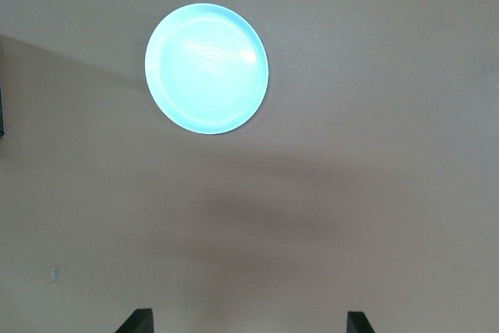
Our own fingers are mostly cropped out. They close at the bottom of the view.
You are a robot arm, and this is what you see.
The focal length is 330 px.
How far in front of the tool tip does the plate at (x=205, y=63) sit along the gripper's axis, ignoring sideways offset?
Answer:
376 mm
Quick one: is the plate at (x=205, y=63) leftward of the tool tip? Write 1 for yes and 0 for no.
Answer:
1
